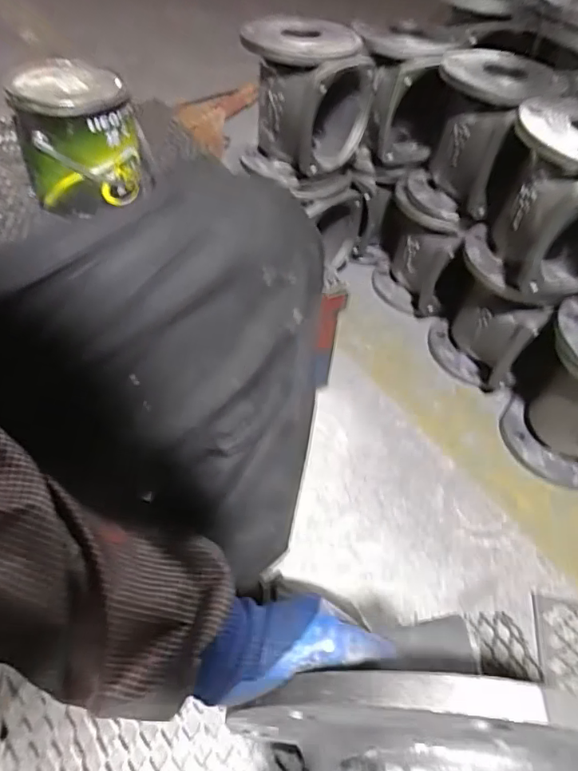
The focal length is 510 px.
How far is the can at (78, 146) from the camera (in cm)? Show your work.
Endpoints: (50, 58), (94, 213)
Physical span ≈ 22.7 cm
Span in pixels = √((94 - 50)² + (213 - 58)²) = 161 px
Distance from the camera = focal length · physical span / span in pixels = 510 · 22.7 / 161 = 71.9 cm
